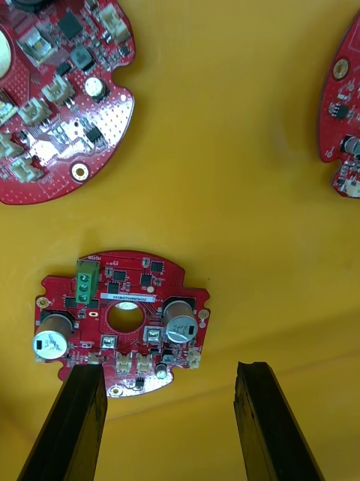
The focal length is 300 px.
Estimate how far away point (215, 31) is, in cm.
10.9
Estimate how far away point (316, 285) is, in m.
0.171
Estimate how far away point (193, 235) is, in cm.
14.7
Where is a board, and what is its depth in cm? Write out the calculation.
Location: (121, 319)
Endpoints: (35, 304), (203, 341)
Size in pixels = sqrt((203 - 35)^2 + (341 - 304)^2) = 172 px
Physical size ≈ 9.3 cm
Distance = focal length * physical size / size in pixels = 300 * 9.3 / 172 = 16.2 cm
